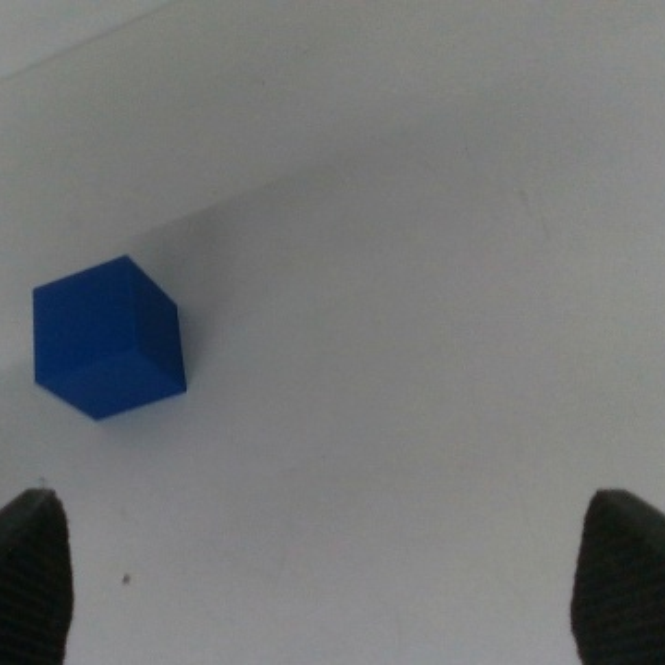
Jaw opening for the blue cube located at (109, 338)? I'd say 0.074 m.
